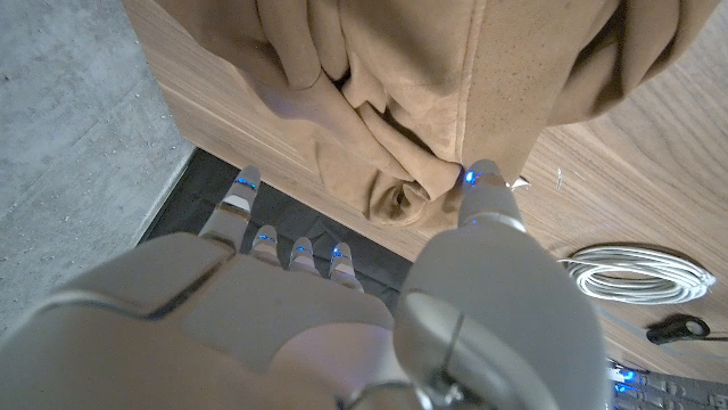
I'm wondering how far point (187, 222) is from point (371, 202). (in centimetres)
Approximately 51.9 centimetres.

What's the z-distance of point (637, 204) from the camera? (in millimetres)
286 millimetres.

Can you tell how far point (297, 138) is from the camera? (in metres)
0.358 metres.

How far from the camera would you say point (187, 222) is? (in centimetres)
Its depth is about 64.3 centimetres.

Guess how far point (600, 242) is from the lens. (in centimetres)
The depth is 35.4 centimetres.

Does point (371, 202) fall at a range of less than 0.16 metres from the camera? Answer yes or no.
no

